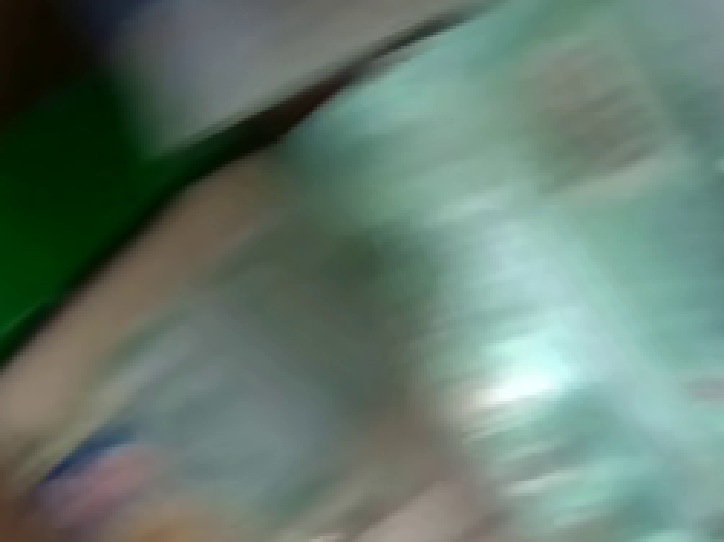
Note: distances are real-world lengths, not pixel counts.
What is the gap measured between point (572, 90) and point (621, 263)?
0.03m

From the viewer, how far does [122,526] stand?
149 mm

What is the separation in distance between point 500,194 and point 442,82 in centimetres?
2.3

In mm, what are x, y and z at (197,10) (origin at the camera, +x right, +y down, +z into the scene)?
(-21, -33, 121)

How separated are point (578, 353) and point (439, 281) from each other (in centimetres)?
3.0

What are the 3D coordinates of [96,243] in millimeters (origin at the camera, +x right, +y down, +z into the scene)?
(-40, -4, 142)

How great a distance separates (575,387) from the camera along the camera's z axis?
0.18m

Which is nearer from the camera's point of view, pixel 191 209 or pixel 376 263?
pixel 191 209

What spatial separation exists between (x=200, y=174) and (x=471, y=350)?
6.2 cm

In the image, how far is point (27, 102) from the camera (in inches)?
7.84

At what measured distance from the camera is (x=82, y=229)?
0.463 ft

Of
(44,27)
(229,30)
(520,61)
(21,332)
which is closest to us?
(229,30)

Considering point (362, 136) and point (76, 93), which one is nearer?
point (76, 93)

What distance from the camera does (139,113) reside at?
0.489ft

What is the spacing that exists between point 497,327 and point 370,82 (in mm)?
52

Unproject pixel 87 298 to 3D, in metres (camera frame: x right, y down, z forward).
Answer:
(-0.041, 0.004, 0.140)

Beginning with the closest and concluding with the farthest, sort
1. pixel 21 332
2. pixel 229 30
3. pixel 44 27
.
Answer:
1. pixel 229 30
2. pixel 21 332
3. pixel 44 27

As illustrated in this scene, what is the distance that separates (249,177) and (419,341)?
0.05 metres

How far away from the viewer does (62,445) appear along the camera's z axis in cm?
14.4

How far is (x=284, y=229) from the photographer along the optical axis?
0.17 meters

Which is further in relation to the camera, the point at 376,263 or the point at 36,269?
the point at 376,263

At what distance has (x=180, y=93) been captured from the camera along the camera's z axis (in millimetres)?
131

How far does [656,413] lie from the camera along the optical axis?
17.8cm
